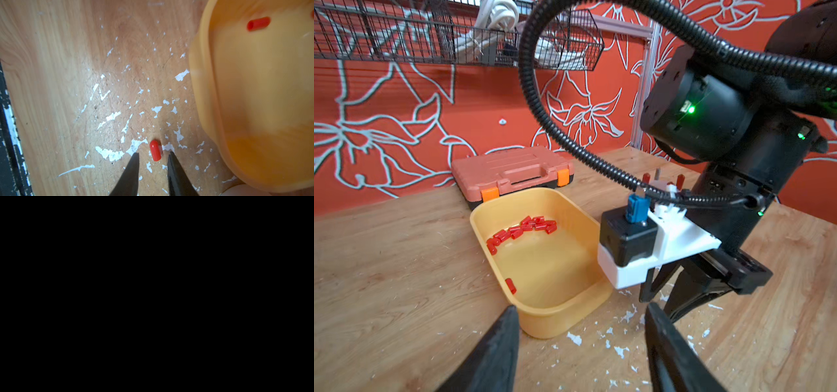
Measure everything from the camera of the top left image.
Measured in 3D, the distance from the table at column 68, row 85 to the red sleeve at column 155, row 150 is 0.142 metres.
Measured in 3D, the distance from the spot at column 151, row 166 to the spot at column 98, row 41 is 0.174 metres.
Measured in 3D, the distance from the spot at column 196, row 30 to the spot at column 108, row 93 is 0.142 metres.
